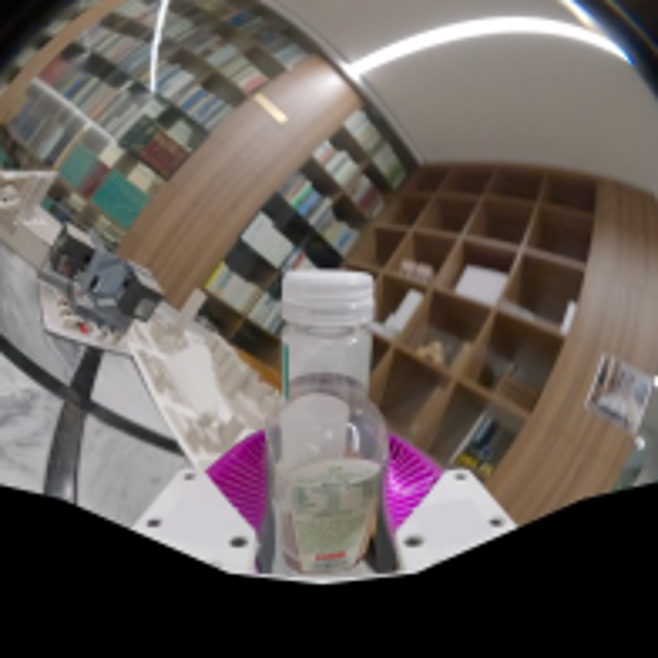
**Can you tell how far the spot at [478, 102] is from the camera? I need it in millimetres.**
about 1608 mm

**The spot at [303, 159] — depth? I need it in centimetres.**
about 222.1 cm

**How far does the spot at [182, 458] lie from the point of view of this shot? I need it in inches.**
about 18.3 in

